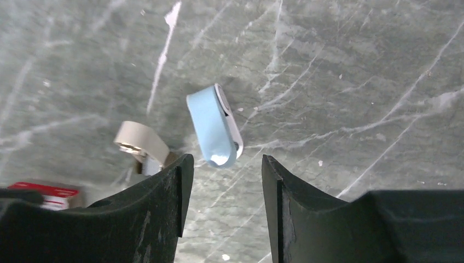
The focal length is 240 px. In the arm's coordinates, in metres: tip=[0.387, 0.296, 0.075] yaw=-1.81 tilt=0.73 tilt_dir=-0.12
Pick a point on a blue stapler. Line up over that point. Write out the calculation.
Blue stapler: at (216, 129)
Spot straight below the gripper: (230, 154)
Gap right in the picture: about -0.010 m
Gap up in the picture: about 0.016 m
Picture right, in the arm's axes = (cos(yaw), sin(yaw)) = (cos(-1.81), sin(-1.81)) = (-0.237, -0.972)
Picture up, in the arm's axes = (-sin(yaw), cos(yaw)) = (0.972, -0.237)
Move = gap right * picture right + gap up * picture up = -0.010 * (-0.237, -0.972) + 0.016 * (0.972, -0.237) = (0.018, 0.006) m
Goal = tip + move = (0.387, 0.296) + (0.018, 0.006) = (0.405, 0.302) m
Distance to move = sqrt(0.018^2 + 0.006^2) = 0.019 m
Lined up before moving (within 0.02 m)? 0.019 < 0.02, so yes
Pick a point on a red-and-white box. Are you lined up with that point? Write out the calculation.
Red-and-white box: at (62, 194)
Spot straight below the gripper: (230, 154)
Gap right in the picture: about -0.170 m
Gap up in the picture: about -0.056 m
Picture right, in the arm's axes = (cos(yaw), sin(yaw)) = (cos(-1.81), sin(-1.81)) = (-0.237, -0.972)
Picture up, in the arm's axes = (-sin(yaw), cos(yaw)) = (0.972, -0.237)
Move = gap right * picture right + gap up * picture up = -0.170 * (-0.237, -0.972) + (-0.056) * (0.972, -0.237) = (-0.014, 0.179) m
Goal = tip + move = (0.387, 0.296) + (-0.014, 0.179) = (0.373, 0.475) m
Distance to move = sqrt((-0.014)^2 + 0.179^2) = 0.180 m
Lined up (within 0.02 m)? 0.180 >= 0.02, so no
